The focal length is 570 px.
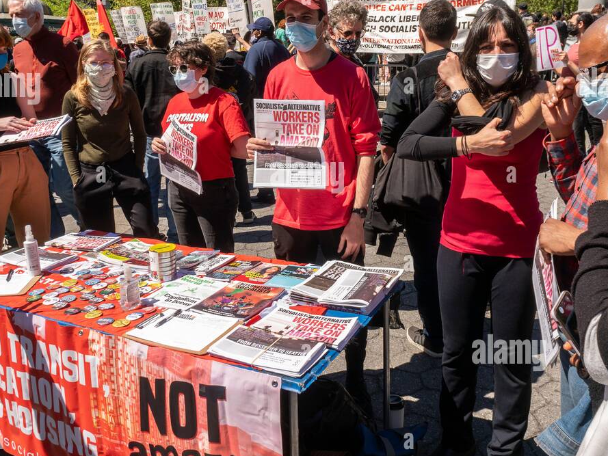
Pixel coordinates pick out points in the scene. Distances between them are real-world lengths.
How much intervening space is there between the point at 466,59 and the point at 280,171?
1164 millimetres

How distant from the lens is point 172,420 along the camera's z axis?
2.41 m

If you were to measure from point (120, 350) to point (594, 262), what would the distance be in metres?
1.90

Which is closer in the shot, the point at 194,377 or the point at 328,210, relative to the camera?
the point at 194,377

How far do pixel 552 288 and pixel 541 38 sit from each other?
4015mm

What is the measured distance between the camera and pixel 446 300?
2.77 meters

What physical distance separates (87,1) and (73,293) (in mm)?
68010

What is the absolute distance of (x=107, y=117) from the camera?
180 inches

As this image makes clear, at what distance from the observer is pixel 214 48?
6.72m

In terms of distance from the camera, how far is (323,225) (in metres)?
3.38

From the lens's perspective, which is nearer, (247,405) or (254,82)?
(247,405)

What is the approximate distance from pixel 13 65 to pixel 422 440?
482 cm

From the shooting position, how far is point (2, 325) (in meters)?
2.81

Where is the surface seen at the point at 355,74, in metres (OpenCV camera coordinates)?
(0.31, -0.90, 3.30)

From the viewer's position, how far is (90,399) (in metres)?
2.60

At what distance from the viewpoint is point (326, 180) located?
319cm

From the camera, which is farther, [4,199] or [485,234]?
[4,199]

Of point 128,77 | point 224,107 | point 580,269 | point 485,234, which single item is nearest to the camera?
point 580,269

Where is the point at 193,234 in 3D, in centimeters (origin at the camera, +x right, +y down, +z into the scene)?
(-86, 5, 445)

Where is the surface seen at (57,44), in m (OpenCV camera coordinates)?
(-2.44, -1.83, 5.57)

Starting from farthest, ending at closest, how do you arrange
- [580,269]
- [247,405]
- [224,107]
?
1. [224,107]
2. [247,405]
3. [580,269]

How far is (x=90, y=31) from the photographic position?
10.3 m

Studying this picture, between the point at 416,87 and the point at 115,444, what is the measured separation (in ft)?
8.84
